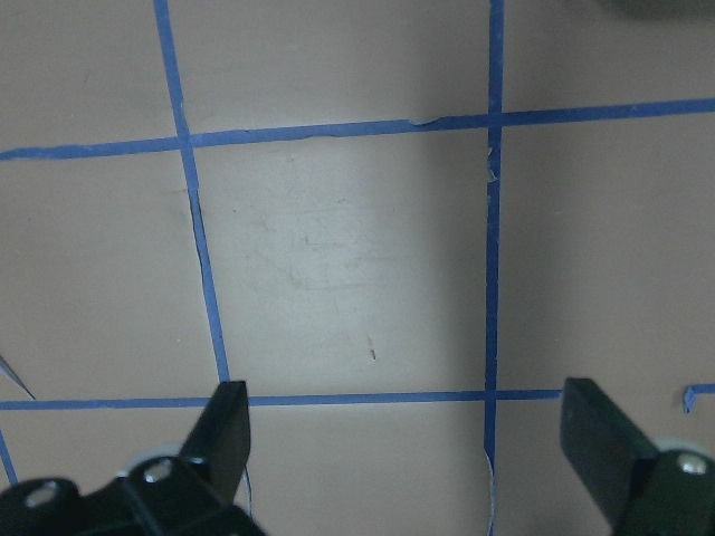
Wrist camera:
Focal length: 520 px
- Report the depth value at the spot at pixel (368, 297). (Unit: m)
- 0.442 metres.
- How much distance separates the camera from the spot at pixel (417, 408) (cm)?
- 47.5 centimetres.
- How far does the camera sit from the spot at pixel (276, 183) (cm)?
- 41.6 centimetres.
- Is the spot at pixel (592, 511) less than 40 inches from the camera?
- Yes.
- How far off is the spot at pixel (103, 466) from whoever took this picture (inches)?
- 20.4 inches.
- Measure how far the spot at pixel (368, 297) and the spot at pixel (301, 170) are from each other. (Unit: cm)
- 11.9 centimetres.
